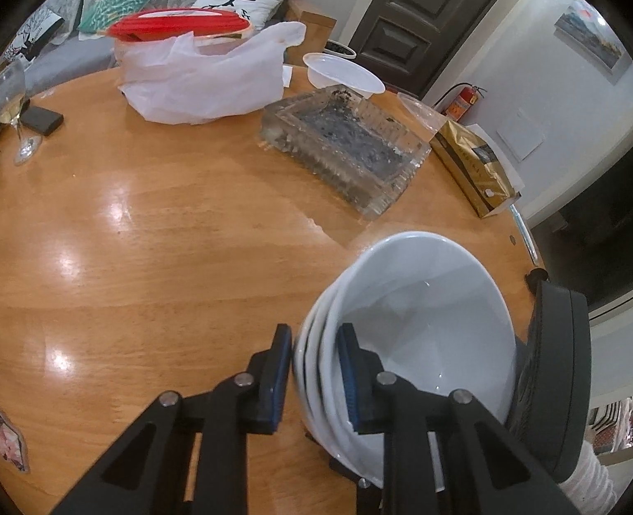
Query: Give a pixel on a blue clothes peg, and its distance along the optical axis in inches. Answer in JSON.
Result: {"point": null, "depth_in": null}
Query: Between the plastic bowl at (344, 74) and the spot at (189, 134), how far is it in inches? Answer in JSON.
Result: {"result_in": 12.4}
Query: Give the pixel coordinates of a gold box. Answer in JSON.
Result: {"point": [472, 167]}
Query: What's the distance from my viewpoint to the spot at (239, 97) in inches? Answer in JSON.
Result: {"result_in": 7.5}
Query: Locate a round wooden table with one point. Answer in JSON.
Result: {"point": [150, 255]}
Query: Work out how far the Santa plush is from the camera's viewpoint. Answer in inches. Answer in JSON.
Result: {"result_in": null}
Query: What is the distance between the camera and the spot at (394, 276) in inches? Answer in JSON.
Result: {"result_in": 5.2}
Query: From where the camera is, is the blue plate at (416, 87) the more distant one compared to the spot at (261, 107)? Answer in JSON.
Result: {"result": null}
